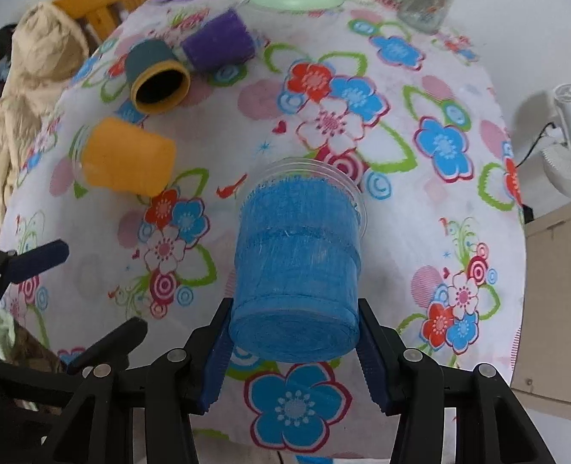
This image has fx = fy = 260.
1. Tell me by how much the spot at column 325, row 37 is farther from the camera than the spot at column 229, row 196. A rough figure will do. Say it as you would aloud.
Six centimetres.
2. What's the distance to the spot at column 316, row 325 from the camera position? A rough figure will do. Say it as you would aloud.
Nine centimetres.
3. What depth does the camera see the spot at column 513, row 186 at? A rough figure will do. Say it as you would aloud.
Twenty-three centimetres.
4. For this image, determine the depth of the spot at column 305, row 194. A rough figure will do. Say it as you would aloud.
Twelve centimetres.
